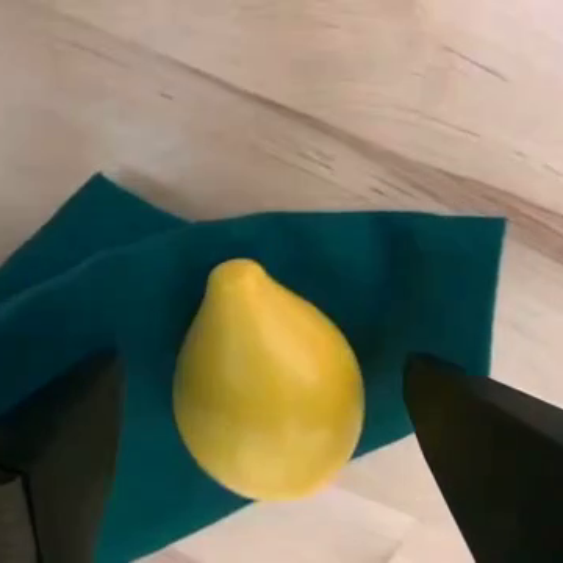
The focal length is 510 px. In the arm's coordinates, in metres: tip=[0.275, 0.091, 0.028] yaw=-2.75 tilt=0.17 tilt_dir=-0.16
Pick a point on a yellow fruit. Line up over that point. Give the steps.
Yellow fruit: at (269, 396)
Spot straight below the gripper: (264, 373)
Gap right in the picture ≈ 0.000 m
Gap up in the picture ≈ -0.004 m
Picture right, in the arm's axes = (cos(yaw), sin(yaw)) = (cos(-2.75), sin(-2.75)) = (-0.924, -0.382)
Picture up, in the arm's axes = (-sin(yaw), cos(yaw)) = (0.382, -0.924)
Move = gap right * picture right + gap up * picture up = 0.000 * (-0.924, -0.382) + (-0.004) * (0.382, -0.924) = (-0.002, 0.004) m
New position = tip + move = (0.275, 0.091) + (-0.002, 0.004) = (0.273, 0.095) m
Length of the move = sqrt((-0.002)^2 + 0.004^2) = 0.004 m
Lined up already (within 0.02 m)? 0.004 < 0.02, so yes
